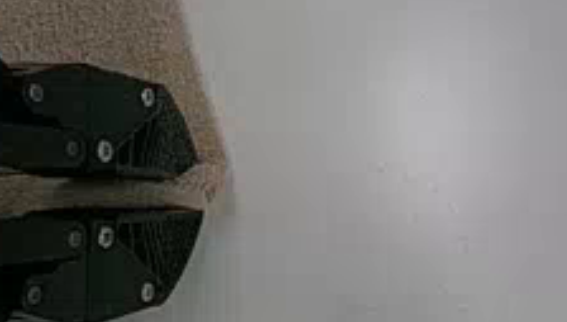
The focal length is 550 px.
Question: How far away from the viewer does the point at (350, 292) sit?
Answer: 217 millimetres

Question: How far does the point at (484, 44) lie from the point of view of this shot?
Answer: 348 millimetres

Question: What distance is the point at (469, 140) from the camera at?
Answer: 290 millimetres

